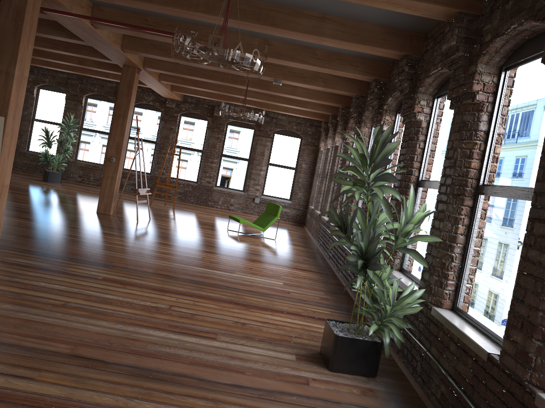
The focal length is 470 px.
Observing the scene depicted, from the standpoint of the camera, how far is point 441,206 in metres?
4.06

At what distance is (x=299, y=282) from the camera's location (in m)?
6.86

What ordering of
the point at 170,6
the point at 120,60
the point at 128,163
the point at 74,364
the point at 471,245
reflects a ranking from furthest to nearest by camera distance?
the point at 128,163
the point at 120,60
the point at 170,6
the point at 471,245
the point at 74,364

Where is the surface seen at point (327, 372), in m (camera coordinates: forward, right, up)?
(3.84, 0.44, -1.55)

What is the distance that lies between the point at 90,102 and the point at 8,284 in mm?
11139

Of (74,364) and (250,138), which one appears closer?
(74,364)

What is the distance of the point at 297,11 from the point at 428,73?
1.60 m

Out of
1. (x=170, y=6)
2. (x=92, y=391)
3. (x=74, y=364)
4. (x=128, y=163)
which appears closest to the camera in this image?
(x=92, y=391)

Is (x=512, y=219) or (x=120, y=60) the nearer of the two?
(x=512, y=219)

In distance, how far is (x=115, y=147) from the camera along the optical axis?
9692 millimetres

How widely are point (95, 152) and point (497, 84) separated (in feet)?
42.9

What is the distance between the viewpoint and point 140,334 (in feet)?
12.8

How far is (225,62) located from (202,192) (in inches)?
419

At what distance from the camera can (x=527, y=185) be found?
3.17m

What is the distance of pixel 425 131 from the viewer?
5.26 m

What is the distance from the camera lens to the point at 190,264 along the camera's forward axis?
674cm

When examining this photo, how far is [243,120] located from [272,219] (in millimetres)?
2725

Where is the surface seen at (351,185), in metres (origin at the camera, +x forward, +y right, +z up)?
(3.86, 0.65, -0.03)

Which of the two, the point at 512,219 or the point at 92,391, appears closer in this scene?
the point at 92,391

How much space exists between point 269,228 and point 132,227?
4432 millimetres

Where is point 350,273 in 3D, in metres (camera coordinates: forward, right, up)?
(7.03, 1.16, -1.37)

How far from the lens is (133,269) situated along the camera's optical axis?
5901 millimetres

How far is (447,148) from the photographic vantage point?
13.6 ft
